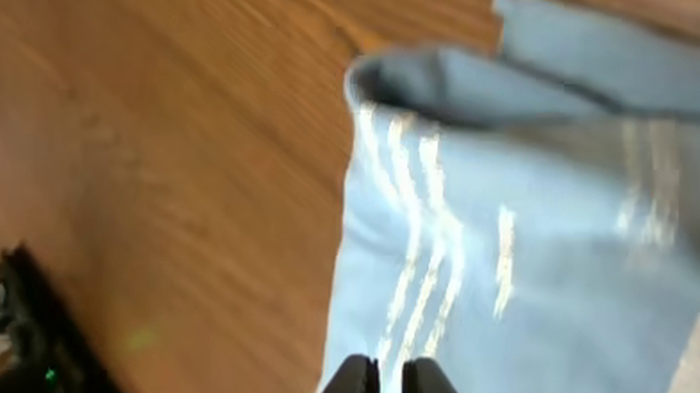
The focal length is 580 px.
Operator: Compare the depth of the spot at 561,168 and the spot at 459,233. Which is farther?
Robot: The spot at 459,233.
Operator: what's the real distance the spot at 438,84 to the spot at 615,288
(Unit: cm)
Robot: About 9.6 cm.
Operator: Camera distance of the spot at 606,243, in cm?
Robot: About 18.9 cm.
